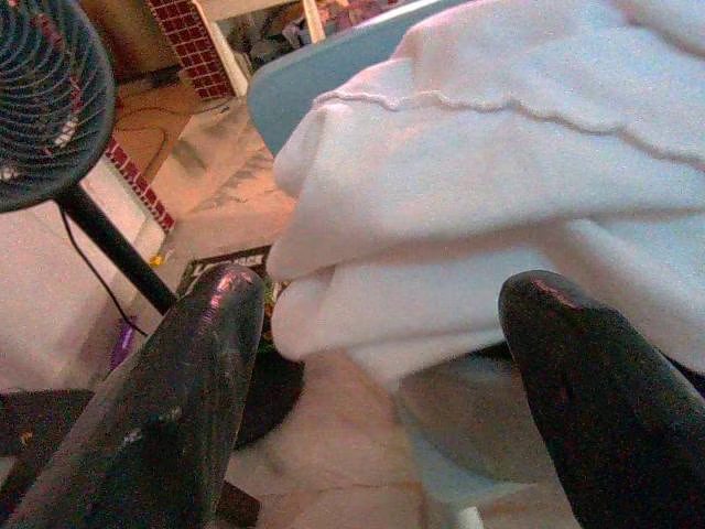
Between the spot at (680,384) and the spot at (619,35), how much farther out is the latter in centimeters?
9.0cm.
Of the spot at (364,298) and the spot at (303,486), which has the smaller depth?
The spot at (364,298).
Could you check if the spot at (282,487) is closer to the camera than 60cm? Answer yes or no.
No.
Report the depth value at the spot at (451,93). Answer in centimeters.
17.9cm.
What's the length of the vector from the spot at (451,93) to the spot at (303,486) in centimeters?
78.4cm.
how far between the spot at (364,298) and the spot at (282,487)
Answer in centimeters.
73.5cm.
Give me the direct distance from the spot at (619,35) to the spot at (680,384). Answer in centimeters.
13.7cm.
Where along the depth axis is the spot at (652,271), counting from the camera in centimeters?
13.3cm.
